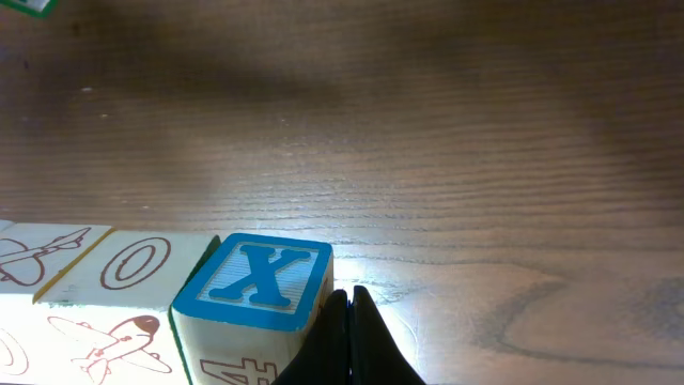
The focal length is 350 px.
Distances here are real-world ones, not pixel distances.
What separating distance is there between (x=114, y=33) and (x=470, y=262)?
24.5 centimetres

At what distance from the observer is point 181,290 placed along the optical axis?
0.088 meters

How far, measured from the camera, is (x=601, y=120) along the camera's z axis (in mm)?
186

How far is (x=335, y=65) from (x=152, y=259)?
139mm

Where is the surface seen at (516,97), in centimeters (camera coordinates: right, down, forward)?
(9.7, -5.1, 18.8)

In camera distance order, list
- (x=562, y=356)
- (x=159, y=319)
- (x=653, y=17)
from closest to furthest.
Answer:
(x=159, y=319)
(x=653, y=17)
(x=562, y=356)

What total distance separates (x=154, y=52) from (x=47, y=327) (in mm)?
160

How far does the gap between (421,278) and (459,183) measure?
6.0 centimetres

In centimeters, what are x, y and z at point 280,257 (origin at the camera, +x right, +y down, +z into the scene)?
(-1.6, 1.8, 9.5)

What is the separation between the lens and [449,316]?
207 millimetres

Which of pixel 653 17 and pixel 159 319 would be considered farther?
pixel 653 17

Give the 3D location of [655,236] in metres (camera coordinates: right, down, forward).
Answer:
(0.178, 0.026, 0.193)

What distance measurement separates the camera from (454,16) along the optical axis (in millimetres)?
184

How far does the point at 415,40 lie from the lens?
0.187m

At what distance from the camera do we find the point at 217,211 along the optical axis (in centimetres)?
20.8

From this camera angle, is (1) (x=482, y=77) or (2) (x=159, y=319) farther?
(1) (x=482, y=77)

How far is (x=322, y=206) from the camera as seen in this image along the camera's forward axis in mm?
203

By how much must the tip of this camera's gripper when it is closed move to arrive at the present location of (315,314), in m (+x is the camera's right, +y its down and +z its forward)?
(-0.005, -0.005, -0.011)

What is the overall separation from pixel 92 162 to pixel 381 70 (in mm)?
181

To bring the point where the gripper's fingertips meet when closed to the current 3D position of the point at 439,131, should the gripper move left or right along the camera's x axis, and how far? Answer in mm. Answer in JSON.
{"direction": "right", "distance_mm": 56}

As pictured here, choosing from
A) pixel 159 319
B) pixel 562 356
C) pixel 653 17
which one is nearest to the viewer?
pixel 159 319

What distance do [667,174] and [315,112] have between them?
0.196m

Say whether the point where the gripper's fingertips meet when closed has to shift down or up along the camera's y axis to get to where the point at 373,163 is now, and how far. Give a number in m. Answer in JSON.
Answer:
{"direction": "up", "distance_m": 0.051}

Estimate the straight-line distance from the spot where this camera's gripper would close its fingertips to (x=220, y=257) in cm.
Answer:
3.6

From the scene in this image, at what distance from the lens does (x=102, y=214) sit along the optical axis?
213 millimetres

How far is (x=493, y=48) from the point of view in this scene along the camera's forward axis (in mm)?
185
